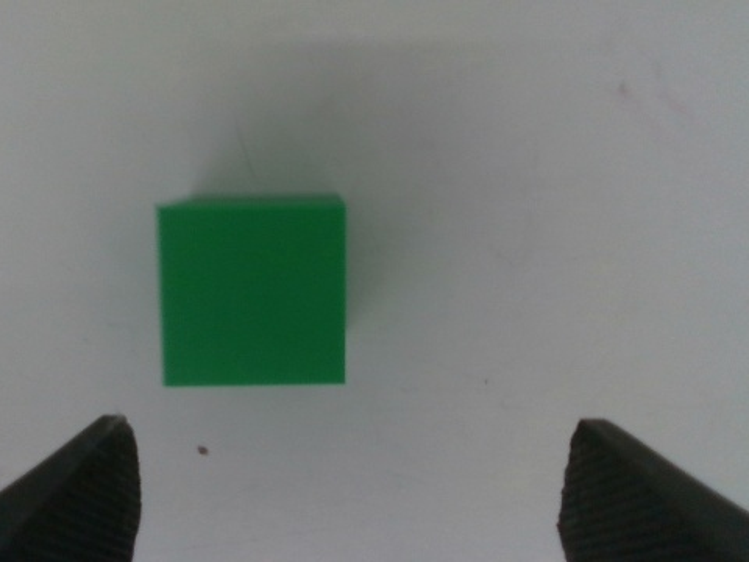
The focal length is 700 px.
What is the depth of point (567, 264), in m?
0.241
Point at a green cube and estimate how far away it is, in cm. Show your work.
Position in the image: (253, 292)
Opposite edges: (159, 291), (346, 289)
Apparent size = sqrt((346 - 159)^2 + (291 - 289)^2) = 187 px
True size: about 5.2 cm
Distance = focal length * true size / apparent size = 700 * 5.2 / 187 = 19.5 cm
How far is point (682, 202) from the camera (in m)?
0.237
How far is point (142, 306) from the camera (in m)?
0.240
